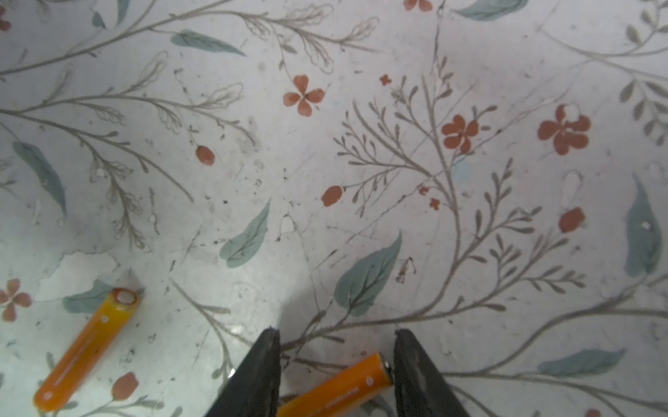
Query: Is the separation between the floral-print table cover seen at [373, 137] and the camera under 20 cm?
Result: Yes.
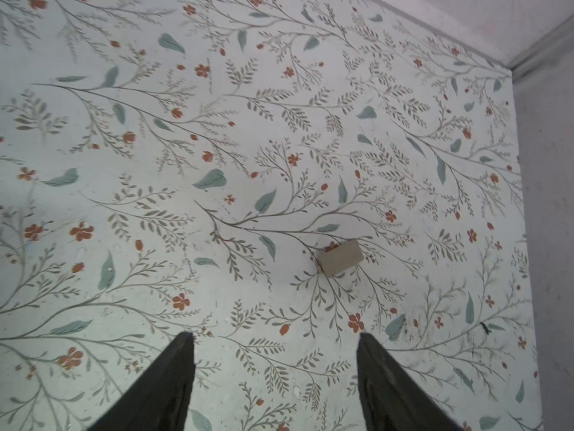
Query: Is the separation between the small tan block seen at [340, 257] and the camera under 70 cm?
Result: Yes.
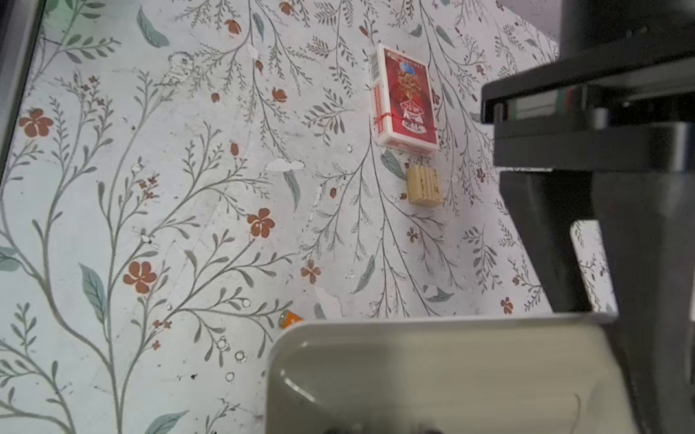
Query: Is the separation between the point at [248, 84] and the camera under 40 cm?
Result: Yes.
